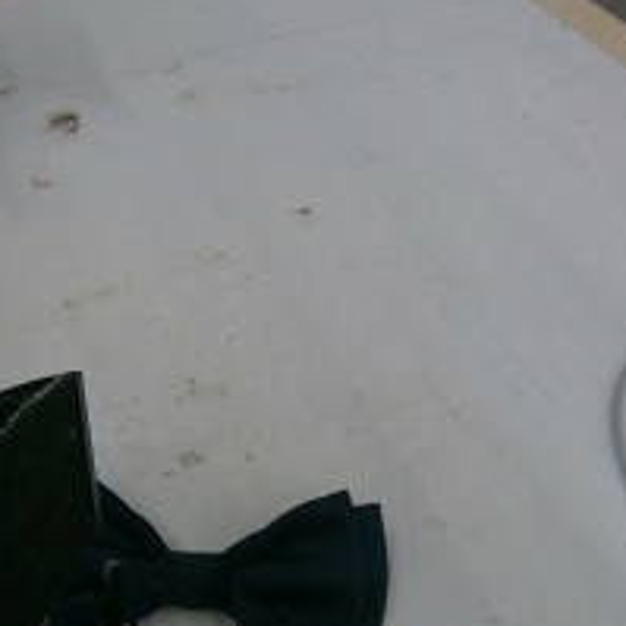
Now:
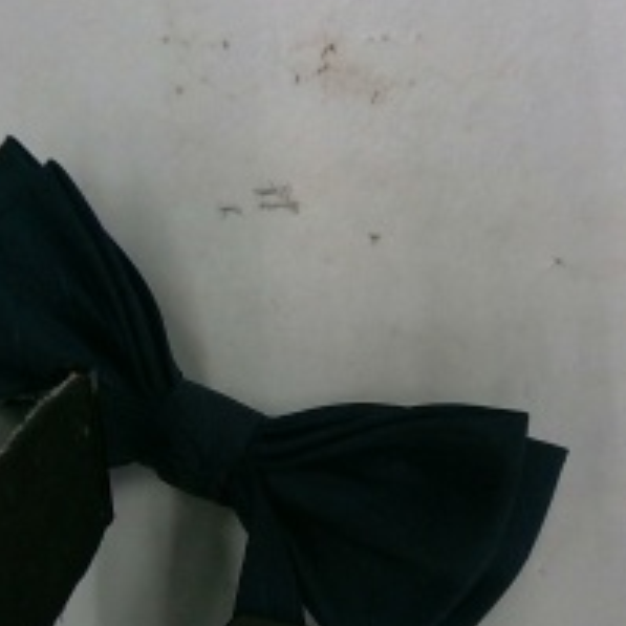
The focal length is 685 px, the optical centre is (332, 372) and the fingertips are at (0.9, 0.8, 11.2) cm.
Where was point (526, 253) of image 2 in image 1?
[329, 433]
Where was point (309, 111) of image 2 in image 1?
[191, 413]
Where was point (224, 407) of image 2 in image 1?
[200, 561]
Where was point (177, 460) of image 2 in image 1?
[184, 597]
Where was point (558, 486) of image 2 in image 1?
[384, 524]
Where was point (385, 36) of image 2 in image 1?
[217, 366]
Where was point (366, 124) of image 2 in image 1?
[222, 408]
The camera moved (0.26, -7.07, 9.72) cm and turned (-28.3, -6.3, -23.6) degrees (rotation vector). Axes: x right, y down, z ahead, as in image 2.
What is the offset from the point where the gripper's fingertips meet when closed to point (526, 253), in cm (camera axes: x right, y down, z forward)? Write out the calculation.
Match in image 1: (329, 433)
Lens distortion: small
Corrected for the turn = (329, 433) rotated by (28.3, 6.3, 23.6) degrees = (455, 98)
Parallax in y = 98 - 253 = -155 px
Pixels from centre = 98 - 372 = -274 px
Depth = (focal length * move down - pixels from centre * move ahead) / parallax = (685 * (-7.07) - (-274) * 9.72) / (-155) = (-4842.95 - (-2663.28)) / (-155) = -2179.67 / (-155) = 14.1 cm
Right of the camera = (x - centre x) * depth / focal length = (526 - 332) * 14.1 / 685 = 4.0 cm
Down from the camera = (y - centre y) * depth / focal length = (253 - 372) * 14.1 / 685 = -2.4 cm
From the fingertips = (right, down, depth) - fingertips = (4.0, -2.4, 14.1) - (0.9, 0.8, 11.2) = (3.1, -3.2, 2.9) cm
Between the fingers? no
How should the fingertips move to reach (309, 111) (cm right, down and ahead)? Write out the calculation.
Match in image 1: (191, 413)
Lens distortion: small
Corrected for the turn = (191, 413) rotated by (28.3, 6.3, 23.6) degrees = (325, 14)
Parallax in y = 14 - 111 = -97 px
Pixels from centre = 14 - 372 = -358 px
Depth = (focal length * move down - pixels from centre * move ahead) / parallax = (685 * (-7.07) - (-358) * 9.72) / (-97) = (-4842.95 - (-3479.76)) / (-97) = -1363.19 / (-97) = 14.1 cm
Right of the camera = (x - centre x) * depth / focal length = (309 - 332) * 14.1 / 685 = -0.5 cm
Down from the camera = (y - centre y) * depth / focal length = (111 - 372) * 14.1 / 685 = -5.4 cm
From the fingertips = (right, down, depth) - fingertips = (-0.5, -5.4, 14.1) - (0.9, 0.8, 11.2) = (-1.4, -6.2, 2.9) cm
Between the fingers? no
